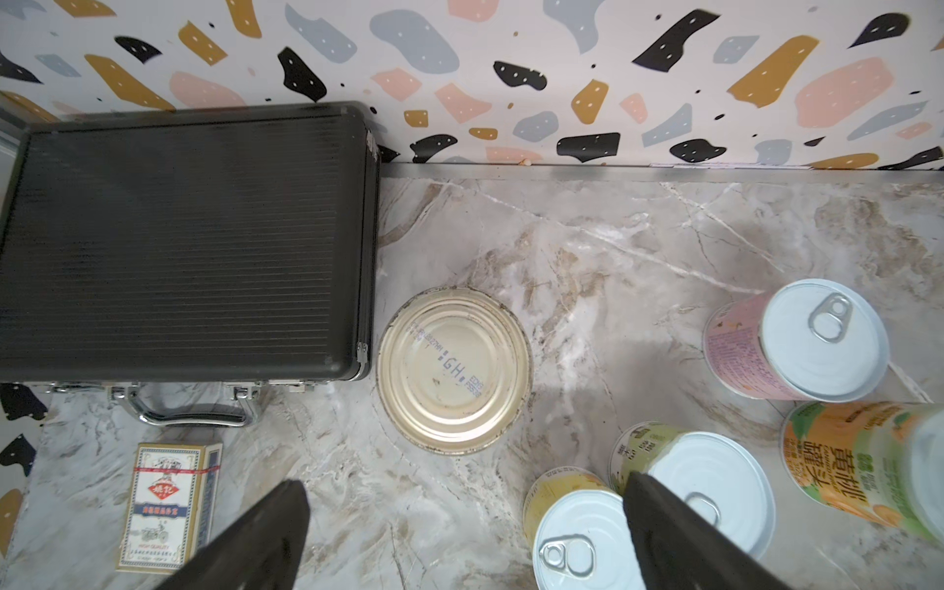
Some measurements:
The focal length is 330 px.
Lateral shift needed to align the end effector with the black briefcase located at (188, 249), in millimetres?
Left: 212 millimetres

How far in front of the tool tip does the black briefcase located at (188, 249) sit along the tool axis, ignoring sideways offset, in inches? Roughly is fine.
7 inches

